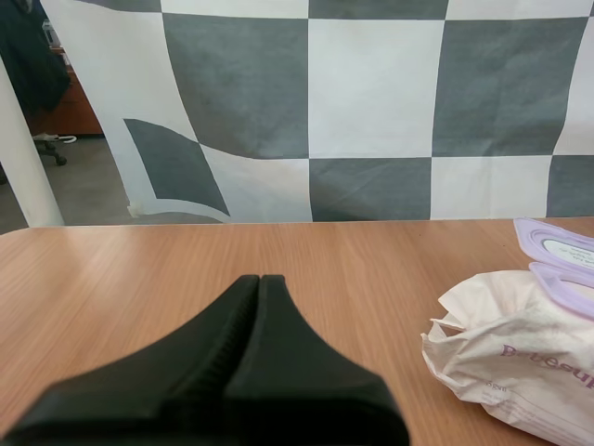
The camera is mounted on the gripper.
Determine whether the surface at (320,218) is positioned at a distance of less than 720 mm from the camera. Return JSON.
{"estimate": true}

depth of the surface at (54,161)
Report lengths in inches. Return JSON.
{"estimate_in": 92.1}

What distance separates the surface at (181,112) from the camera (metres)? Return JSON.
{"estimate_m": 0.426}

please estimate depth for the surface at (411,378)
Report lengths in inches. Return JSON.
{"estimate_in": 10.2}

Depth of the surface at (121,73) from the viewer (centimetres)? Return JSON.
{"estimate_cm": 40.7}

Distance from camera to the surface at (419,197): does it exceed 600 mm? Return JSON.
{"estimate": false}

